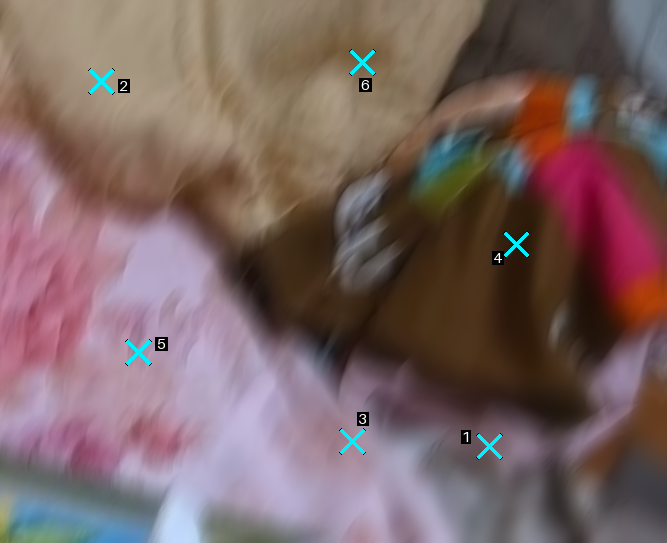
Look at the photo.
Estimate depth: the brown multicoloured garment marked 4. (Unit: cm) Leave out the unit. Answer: 57.4
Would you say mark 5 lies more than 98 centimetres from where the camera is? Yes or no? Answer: no
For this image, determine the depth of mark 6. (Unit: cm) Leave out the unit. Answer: 74.0
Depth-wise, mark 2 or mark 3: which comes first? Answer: mark 3
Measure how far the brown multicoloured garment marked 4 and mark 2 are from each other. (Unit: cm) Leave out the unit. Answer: 38.5
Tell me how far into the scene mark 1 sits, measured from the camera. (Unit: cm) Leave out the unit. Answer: 52.6
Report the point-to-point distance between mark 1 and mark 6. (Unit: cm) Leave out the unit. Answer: 42.7
